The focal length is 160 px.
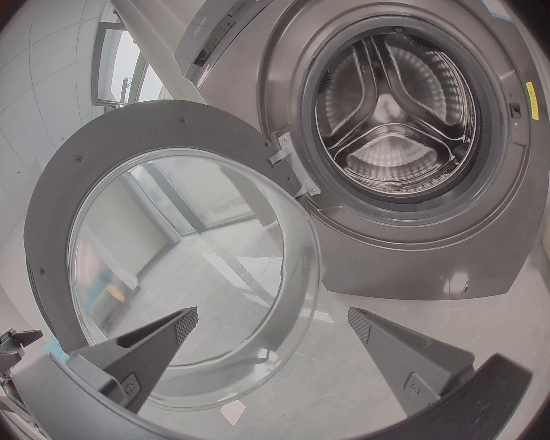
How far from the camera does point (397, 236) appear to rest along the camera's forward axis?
0.28 meters

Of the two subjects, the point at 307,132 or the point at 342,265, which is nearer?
the point at 307,132

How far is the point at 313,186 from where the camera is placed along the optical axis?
30.9 centimetres

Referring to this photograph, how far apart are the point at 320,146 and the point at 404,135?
0.34m

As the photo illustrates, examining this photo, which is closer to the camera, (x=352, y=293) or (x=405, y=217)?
(x=405, y=217)

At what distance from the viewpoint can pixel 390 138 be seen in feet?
1.31

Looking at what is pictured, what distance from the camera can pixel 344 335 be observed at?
1.337 ft

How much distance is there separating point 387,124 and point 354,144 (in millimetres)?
120

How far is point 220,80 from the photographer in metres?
0.24

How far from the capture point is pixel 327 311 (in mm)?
507

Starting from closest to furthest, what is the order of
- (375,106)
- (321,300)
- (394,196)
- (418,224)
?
(418,224) < (394,196) < (375,106) < (321,300)

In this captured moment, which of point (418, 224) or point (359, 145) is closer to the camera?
point (418, 224)

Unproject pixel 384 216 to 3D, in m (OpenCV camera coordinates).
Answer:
(0.202, -0.007, 0.270)

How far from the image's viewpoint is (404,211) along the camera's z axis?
25.7cm

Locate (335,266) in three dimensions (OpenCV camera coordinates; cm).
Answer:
(16.8, 12.5, 42.4)

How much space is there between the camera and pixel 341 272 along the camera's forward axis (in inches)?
16.86

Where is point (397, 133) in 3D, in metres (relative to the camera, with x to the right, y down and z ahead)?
(0.356, -0.255, 0.378)

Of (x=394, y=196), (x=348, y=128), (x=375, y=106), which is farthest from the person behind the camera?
(x=348, y=128)

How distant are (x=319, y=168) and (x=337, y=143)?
0.977ft

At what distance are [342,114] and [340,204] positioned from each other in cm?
32.3

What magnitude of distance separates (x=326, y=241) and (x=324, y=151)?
203 millimetres

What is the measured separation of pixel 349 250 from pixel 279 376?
44.8 cm

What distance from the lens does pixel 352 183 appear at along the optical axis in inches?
12.42
